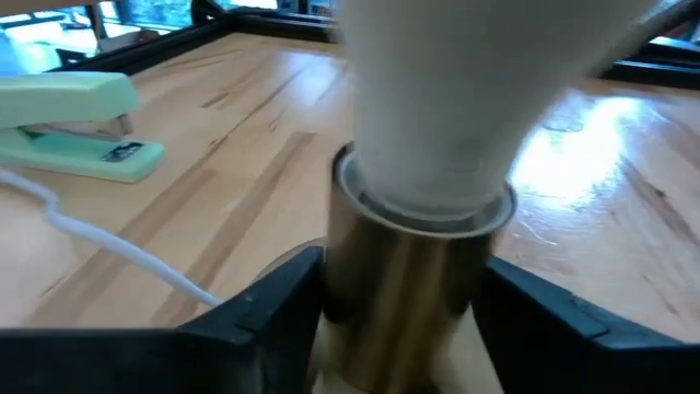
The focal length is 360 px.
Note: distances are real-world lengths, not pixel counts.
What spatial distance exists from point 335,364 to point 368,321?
34mm

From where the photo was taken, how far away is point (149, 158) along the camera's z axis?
0.206m

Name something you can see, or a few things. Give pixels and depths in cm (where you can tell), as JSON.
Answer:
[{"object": "plug block", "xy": [71, 125], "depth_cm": 19.9}, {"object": "socket", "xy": [399, 286], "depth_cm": 7.2}, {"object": "lightbulb", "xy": [439, 99], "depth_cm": 4.7}, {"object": "thin white cord", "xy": [123, 250]}]

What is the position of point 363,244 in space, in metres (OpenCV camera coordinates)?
(0.002, 0.009, 0.070)

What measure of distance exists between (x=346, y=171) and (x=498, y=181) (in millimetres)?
28

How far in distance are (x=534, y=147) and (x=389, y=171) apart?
257mm

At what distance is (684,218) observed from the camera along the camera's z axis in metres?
0.213

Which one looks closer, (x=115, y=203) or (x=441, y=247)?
(x=441, y=247)

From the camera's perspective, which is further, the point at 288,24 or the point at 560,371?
the point at 288,24

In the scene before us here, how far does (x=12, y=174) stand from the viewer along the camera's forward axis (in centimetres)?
19.3

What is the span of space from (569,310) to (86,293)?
16.2 cm

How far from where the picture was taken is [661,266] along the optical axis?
6.94 inches

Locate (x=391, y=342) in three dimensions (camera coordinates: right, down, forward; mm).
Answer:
(9, 35, 87)

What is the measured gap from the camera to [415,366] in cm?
9.5

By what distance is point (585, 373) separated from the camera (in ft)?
0.183

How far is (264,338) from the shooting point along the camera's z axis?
0.060 metres

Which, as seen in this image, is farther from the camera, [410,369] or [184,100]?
[184,100]

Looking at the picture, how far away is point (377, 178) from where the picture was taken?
0.064 metres
